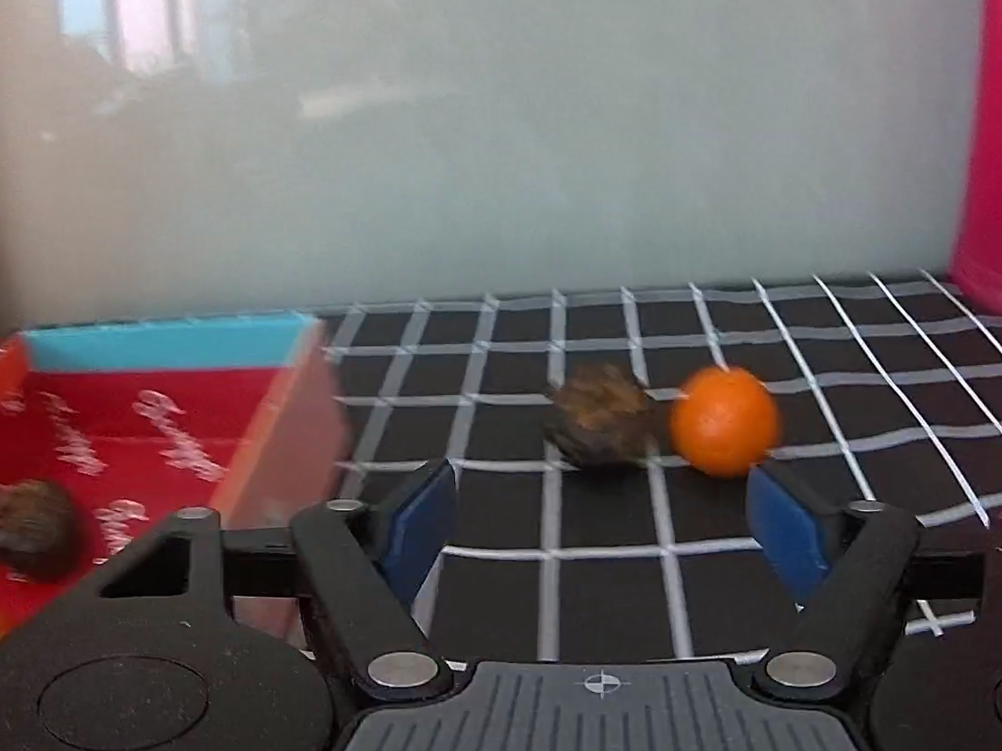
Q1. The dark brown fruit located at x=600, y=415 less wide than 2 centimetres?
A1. No.

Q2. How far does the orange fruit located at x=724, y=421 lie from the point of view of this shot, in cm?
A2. 23.3 centimetres.

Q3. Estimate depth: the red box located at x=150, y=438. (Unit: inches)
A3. 10.1 inches.

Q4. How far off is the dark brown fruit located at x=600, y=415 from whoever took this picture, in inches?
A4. 9.8 inches.

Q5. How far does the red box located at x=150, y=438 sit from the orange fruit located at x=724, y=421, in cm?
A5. 25.1 centimetres.

